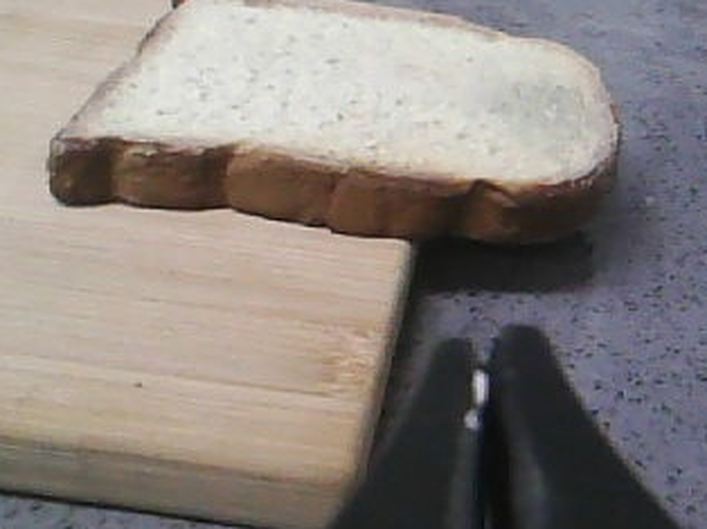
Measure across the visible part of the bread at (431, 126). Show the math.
True size ≈ 13.6 cm
Opposite edges: (98, 90), (616, 146)
Size in pixels = √((616 - 98)² + (146 - 90)²) = 521 px
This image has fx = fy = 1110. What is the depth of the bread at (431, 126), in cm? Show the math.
Distance = focal length × true size / size in pixels = 1110 × 13.6 / 521 = 29.0 cm
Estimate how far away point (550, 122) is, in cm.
30.4
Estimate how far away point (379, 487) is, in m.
0.082
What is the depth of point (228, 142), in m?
0.269
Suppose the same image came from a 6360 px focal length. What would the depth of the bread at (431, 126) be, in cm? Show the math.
Distance = focal length × true size / size in pixels = 6360 × 13.6 / 521 = 166.0 cm
